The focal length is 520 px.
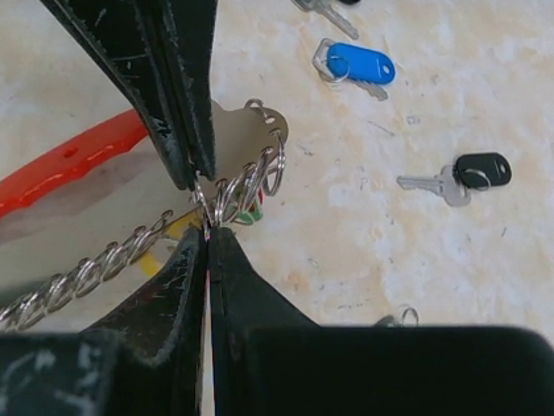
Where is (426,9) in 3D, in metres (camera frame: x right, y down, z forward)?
(0.101, -0.134, 0.352)

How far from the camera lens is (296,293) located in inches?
10.58

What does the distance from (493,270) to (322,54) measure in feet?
0.547

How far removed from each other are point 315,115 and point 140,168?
107 millimetres

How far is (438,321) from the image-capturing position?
304 millimetres

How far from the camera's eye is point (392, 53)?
1.082ft

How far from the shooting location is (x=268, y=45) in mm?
290

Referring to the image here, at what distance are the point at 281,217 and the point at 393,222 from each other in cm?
7.1

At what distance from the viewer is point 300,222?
10.92 inches

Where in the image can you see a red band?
(52, 173)

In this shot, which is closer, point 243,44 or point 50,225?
point 50,225

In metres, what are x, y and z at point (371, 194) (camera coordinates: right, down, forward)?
(0.053, -0.008, 0.301)

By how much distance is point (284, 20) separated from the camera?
0.298 m

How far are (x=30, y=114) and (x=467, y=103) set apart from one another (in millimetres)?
270

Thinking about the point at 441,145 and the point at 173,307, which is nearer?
the point at 173,307

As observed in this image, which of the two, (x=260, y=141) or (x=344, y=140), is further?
(x=344, y=140)

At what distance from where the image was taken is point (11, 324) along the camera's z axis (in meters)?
0.154

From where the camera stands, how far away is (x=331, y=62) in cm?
30.1
